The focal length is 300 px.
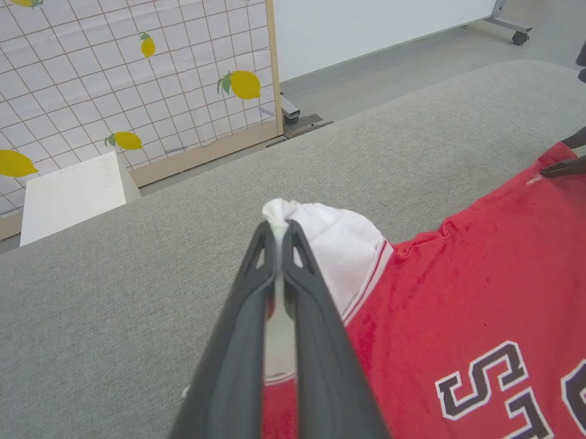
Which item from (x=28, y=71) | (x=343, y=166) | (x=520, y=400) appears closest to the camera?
(x=520, y=400)

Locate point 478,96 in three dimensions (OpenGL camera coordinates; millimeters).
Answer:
(258, 172, -421)

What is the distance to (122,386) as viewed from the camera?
19.3cm

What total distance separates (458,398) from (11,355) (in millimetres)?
319

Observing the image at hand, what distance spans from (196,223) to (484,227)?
260mm

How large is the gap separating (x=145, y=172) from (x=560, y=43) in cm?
171.2

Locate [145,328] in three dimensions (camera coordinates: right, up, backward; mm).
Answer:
(-111, -83, -217)

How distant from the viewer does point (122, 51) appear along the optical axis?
1.899 ft

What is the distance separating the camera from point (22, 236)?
0.558m

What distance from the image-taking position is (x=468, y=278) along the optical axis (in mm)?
236

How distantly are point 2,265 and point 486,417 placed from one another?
42.1 centimetres

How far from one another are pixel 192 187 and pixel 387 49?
1158mm

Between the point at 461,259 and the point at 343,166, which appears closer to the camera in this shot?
the point at 461,259

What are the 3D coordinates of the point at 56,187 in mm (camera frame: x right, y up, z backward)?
(-561, 76, -649)

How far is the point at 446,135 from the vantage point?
358 millimetres

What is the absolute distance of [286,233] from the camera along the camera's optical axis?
0.096 m

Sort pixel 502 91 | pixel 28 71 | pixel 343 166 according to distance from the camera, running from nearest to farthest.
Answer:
pixel 343 166 < pixel 502 91 < pixel 28 71

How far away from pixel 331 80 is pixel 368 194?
960mm

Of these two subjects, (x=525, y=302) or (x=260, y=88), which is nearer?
(x=525, y=302)

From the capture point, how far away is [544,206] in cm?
28.0

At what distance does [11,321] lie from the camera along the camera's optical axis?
0.226 meters

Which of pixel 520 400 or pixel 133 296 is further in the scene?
pixel 133 296

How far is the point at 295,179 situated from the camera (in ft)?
1.046
